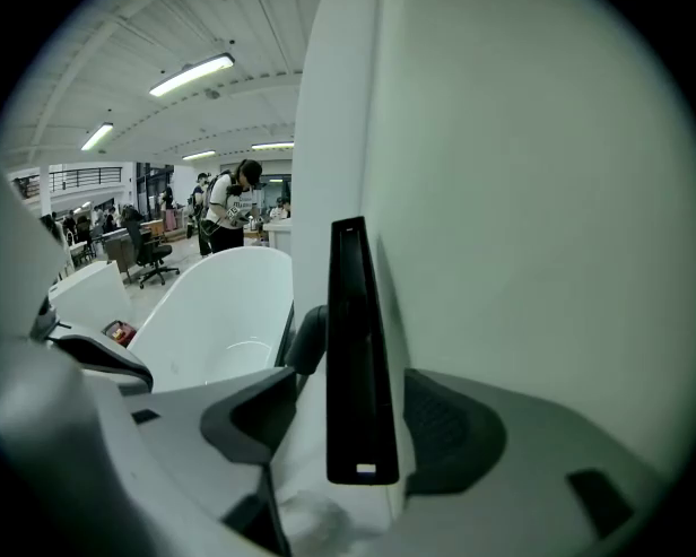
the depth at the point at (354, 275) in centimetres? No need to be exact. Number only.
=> 15
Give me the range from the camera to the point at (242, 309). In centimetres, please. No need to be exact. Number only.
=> 91
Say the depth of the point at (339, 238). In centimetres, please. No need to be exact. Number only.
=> 17
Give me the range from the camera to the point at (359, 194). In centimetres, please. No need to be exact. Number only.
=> 37
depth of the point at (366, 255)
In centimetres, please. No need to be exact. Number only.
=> 15
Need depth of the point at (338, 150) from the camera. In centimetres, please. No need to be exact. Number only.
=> 33
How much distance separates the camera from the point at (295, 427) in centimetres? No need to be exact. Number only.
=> 38
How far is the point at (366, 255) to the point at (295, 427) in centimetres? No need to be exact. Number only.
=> 52
